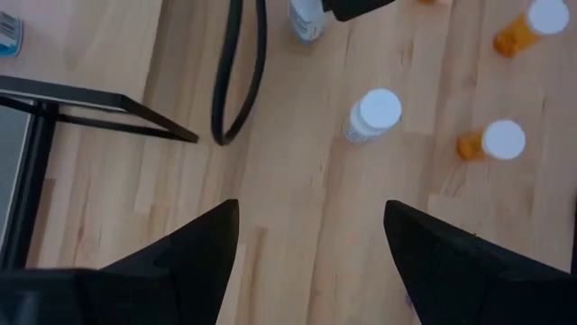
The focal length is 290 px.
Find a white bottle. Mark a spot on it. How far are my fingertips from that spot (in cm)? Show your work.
Where the fingertips would meet: at (317, 216), depth ≈ 11.0 cm
White bottle: at (377, 111), depth ≈ 30.7 cm
Ahead = object depth - fingertip depth = 30.7 - 11.0 = 19.7 cm
Right of the fingertips ≈ 8.1 cm
Down from the fingertips ≈ -7.6 cm
Straight-line distance = √(ahead² + right² + down²) = √(19.7² + 8.1² + (-7.6)²) = 22.6 cm
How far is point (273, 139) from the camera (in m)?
0.401
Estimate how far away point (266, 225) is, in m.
0.394
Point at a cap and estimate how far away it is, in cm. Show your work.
Pixel: (503, 135)
Opposite edges: (482, 139), (525, 139)
Span in pixels = 525 - 482 = 43 px
Real span ≈ 4.8 cm
Distance = focal length · real span / span in pixels = 290 · 4.8 / 43 = 32.4 cm
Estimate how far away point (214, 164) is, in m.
0.399
